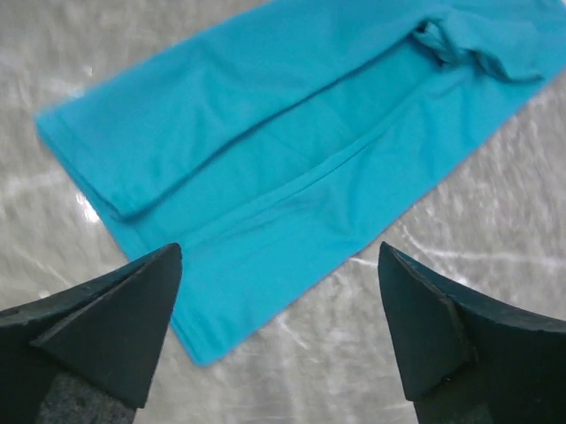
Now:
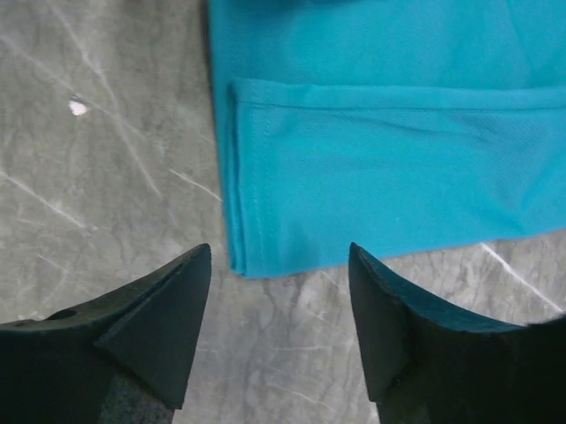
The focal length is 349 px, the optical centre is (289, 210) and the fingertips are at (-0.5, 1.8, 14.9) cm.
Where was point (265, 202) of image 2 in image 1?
[194, 315]
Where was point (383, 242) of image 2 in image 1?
[279, 297]
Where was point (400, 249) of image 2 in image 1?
[291, 296]
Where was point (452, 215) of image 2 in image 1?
[311, 257]
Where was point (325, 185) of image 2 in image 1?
[227, 284]
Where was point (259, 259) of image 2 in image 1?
[207, 349]
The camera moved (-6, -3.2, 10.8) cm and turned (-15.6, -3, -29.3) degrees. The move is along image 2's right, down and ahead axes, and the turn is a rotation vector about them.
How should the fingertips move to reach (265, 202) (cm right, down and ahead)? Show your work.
Same point in image 1: (194, 315)
Lens distortion: small
Corrected for the turn = (194, 315) rotated by (15.6, 3, 29.3) degrees = (201, 168)
Shift in x = 201 - 265 = -64 px
Pixels from centre = 201 - 289 = -88 px
Depth = (focal length * move right - pixels from centre * move ahead) / shift = (349 * (-6) - (-88) * 10.8) / (-64) = (-2094 - (-950.4)) / (-64) = -1143.6 / (-64) = 17.9 cm
Right of the camera = (x - centre x) * depth / focal length = (265 - 289) * 17.9 / 349 = -1.2 cm
Down from the camera = (y - centre y) * depth / focal length = (202 - 210) * 17.9 / 349 = -0.4 cm
From the fingertips = (right, down, depth) - fingertips = (-1.2, -0.4, 17.9) - (-0.5, 1.8, 14.9) = (-0.7, -2.2, 3.0) cm
Between the fingers? no
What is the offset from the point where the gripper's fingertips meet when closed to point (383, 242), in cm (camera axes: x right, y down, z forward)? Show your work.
Same point in image 1: (279, 297)
Lens distortion: small
Corrected for the turn = (279, 297) rotated by (15.6, 3, 29.3) degrees = (280, 193)
Shift in x = 280 - 383 = -103 px
Pixels from centre = 280 - 289 = -9 px
Depth = (focal length * move right - pixels from centre * move ahead) / shift = (349 * (-6) - (-9) * 10.8) / (-103) = (-2094 - (-97.2)) / (-103) = -1996.8 / (-103) = 19.4 cm
Right of the camera = (x - centre x) * depth / focal length = (383 - 289) * 19.4 / 349 = 5.2 cm
Down from the camera = (y - centre y) * depth / focal length = (242 - 210) * 19.4 / 349 = 1.8 cm
From the fingertips = (right, down, depth) - fingertips = (5.2, 1.8, 19.4) - (-0.5, 1.8, 14.9) = (5.7, 0.0, 4.5) cm
Between the fingers? no
